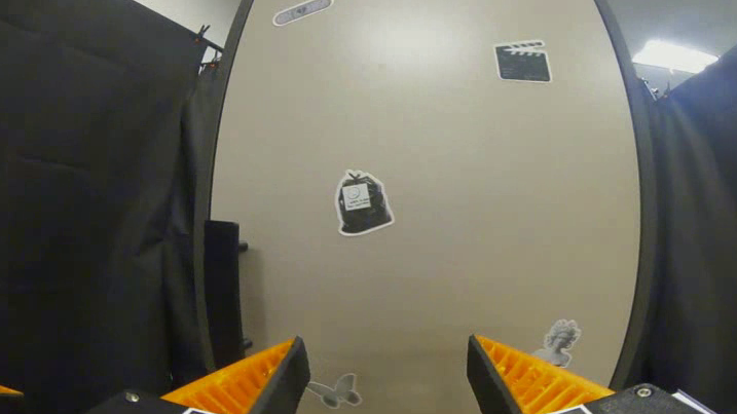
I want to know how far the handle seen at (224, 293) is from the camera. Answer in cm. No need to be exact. approximately 22 centimeters
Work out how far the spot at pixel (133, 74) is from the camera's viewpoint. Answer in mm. approximately 749 millimeters
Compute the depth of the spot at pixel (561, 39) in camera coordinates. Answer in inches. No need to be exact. approximately 9 inches
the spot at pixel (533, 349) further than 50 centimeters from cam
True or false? false
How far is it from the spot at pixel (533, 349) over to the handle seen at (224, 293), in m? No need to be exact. approximately 0.25 meters
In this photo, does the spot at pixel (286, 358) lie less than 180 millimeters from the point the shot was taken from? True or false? true
